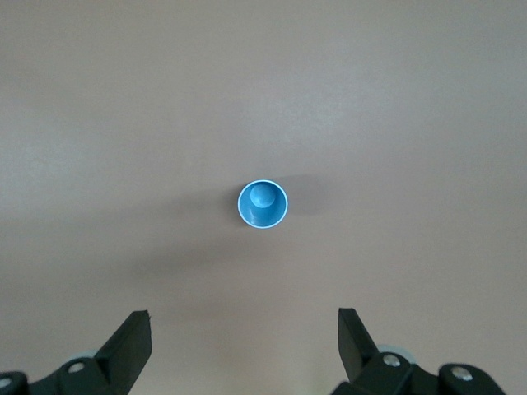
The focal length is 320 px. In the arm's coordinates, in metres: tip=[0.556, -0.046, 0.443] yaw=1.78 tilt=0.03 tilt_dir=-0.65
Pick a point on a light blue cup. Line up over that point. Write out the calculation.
Light blue cup: at (262, 201)
Where the gripper would land: (262, 198)
Offset right in the image: about -0.001 m
Offset up in the image: about -0.005 m
Image right, in the arm's axes = (cos(yaw), sin(yaw)) = (cos(1.78), sin(1.78)) = (-0.208, 0.978)
Image up, in the arm's axes = (-sin(yaw), cos(yaw)) = (-0.978, -0.208)
Move = offset right * image right + offset up * image up = -0.001 * (-0.208, 0.978) + (-0.005) * (-0.978, -0.208) = (0.005, 0.000) m
Goal = tip + move = (0.556, -0.046) + (0.005, 0.000) = (0.561, -0.046) m
Distance to move = sqrt(0.005^2 + 0.000^2) = 0.005 m
Lined up before moving (within 0.02 m)? 0.005 < 0.02, so yes
